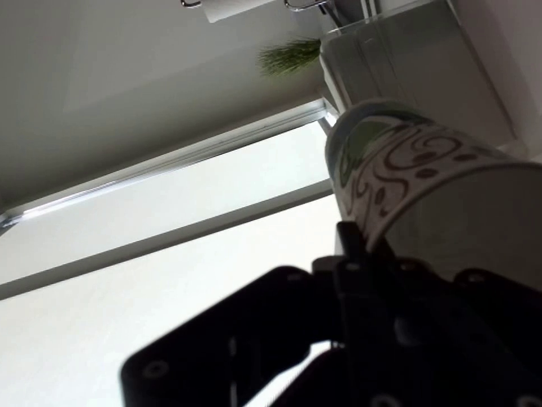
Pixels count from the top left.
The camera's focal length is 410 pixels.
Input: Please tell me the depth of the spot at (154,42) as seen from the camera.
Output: 178.1 centimetres
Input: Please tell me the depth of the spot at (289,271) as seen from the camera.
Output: 12.0 centimetres
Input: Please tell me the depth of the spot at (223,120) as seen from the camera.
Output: 206.2 centimetres
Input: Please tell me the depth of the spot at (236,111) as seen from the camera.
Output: 204.0 centimetres
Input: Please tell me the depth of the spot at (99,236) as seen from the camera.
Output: 143.7 centimetres
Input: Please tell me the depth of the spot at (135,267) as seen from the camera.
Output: 110.5 centimetres
